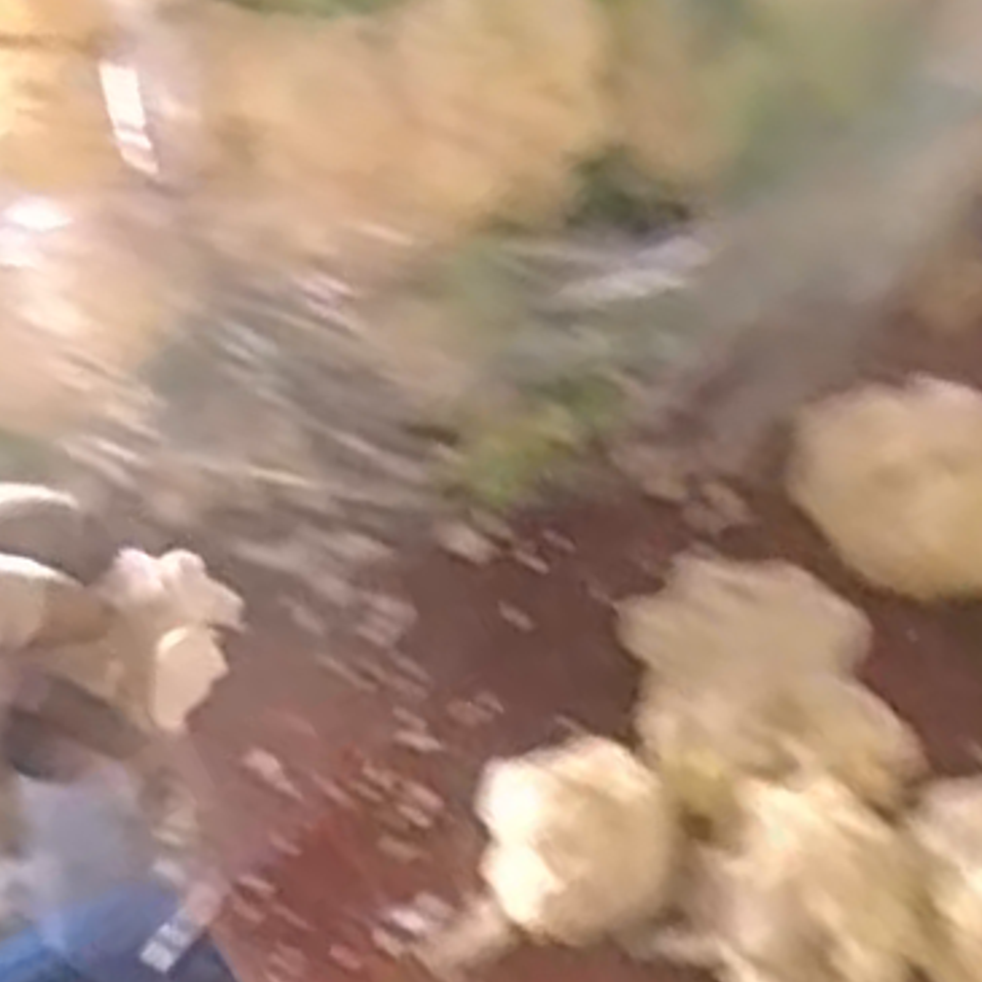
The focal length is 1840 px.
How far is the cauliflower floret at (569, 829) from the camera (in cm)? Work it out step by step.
Endpoints: (484, 841), (686, 841)
True size ≈ 6.1 cm
Size in pixels = 686 - 484 = 202 px
Distance from the camera = focal length * true size / size in pixels = 1840 * 6.1 / 202 = 55.6 cm
